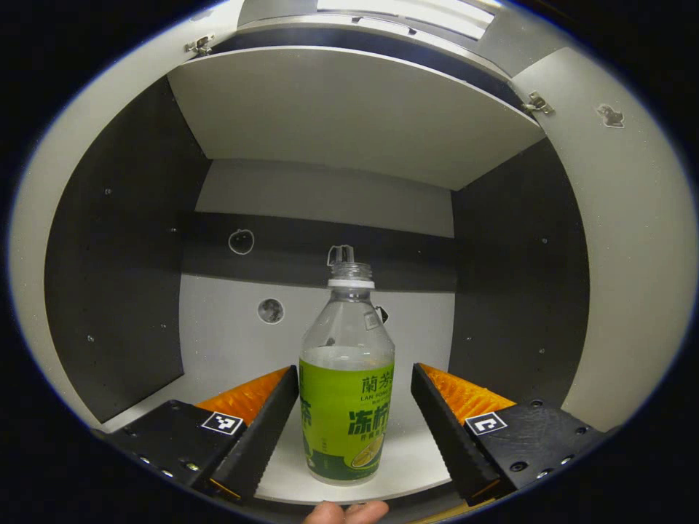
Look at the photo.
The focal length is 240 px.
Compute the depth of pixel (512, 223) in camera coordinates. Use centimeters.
The depth is 26.6 cm.

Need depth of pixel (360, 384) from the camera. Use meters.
Roughly 0.108 m from the viewpoint.

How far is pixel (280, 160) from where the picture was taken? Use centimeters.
Somewhere near 34.1 cm.

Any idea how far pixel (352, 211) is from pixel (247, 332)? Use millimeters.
Roughly 269 mm.

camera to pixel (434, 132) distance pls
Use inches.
It's about 9.8 in away.

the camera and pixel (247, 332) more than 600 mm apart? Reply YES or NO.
NO

